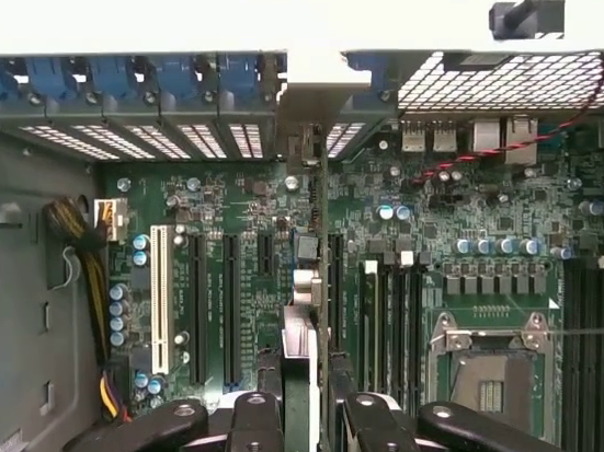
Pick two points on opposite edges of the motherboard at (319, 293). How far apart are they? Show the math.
True size: about 27.1 cm
Endpoints: (113, 300), (565, 285)
Size in pixels = sqrt((565 - 113)^2 + (300 - 285)^2) = 452 px
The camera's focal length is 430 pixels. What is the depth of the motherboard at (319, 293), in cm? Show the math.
Depth = focal length * true size / size in pixels = 430 * 27.1 / 452 = 25.8 cm
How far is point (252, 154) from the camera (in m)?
0.23
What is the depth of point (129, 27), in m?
0.11
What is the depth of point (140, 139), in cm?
19.1
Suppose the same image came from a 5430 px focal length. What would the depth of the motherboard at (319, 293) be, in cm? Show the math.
Depth = focal length * true size / size in pixels = 5430 * 27.1 / 452 = 325.6 cm
